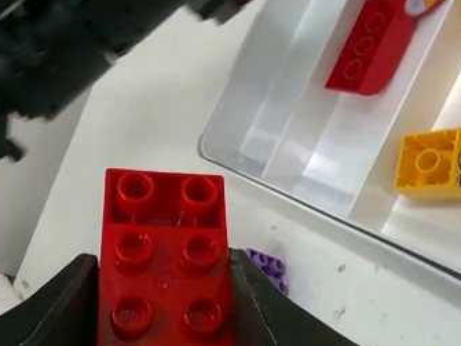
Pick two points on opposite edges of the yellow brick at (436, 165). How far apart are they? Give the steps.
True size ≈ 3.5 cm
Edge pixels: (436, 131), (436, 199)
Size in pixels = 199 - 131 = 68 px
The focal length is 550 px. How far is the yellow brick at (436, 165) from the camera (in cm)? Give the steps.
Distance = focal length × true size / size in pixels = 550 × 3.5 / 68 = 28.3 cm
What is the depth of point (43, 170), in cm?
85.1
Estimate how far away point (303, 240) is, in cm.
36.4
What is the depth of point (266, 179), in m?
0.364
